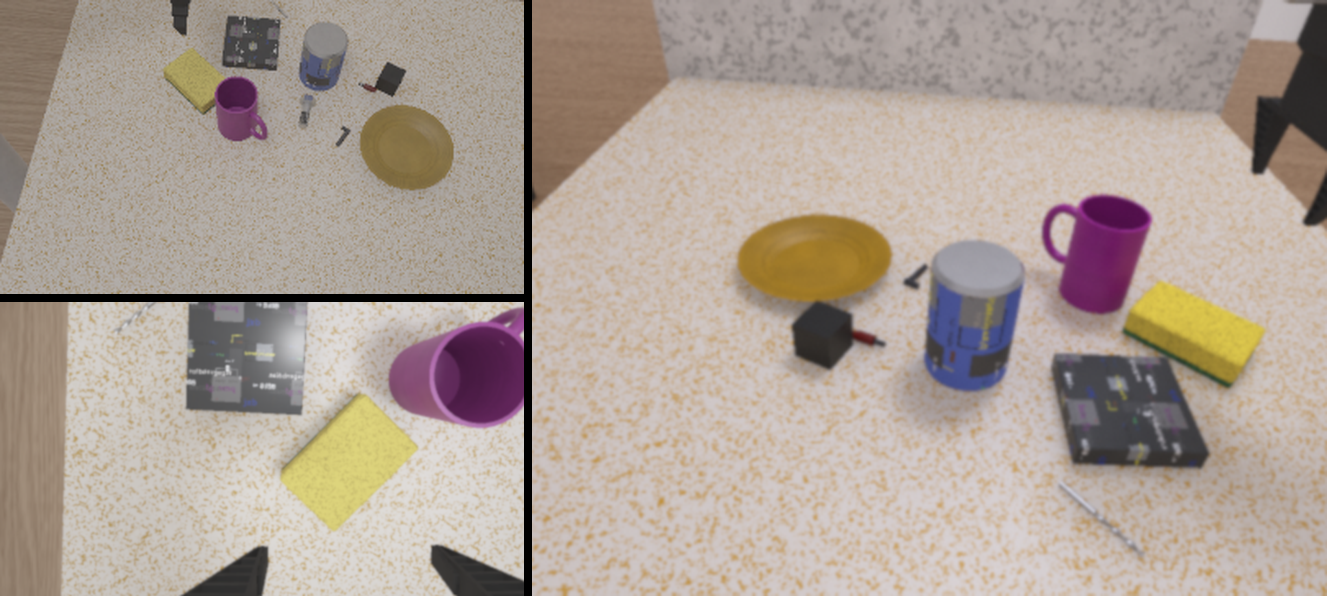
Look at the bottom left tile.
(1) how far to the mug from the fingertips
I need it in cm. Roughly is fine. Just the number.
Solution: 21
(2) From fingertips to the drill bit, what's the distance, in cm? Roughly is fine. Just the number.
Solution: 27
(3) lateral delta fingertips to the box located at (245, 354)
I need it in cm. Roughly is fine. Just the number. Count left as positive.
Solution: 7
